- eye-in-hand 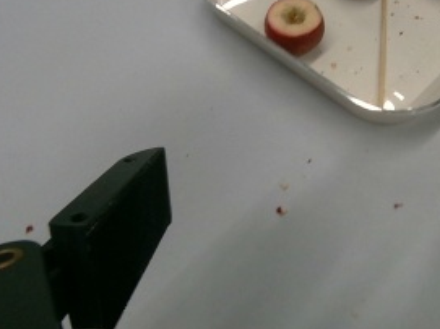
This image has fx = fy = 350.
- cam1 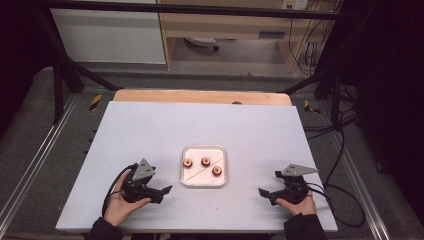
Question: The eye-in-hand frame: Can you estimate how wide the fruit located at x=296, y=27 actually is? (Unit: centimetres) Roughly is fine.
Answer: 3 centimeters

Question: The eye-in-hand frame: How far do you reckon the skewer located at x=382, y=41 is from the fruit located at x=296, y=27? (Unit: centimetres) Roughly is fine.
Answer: 5 centimeters

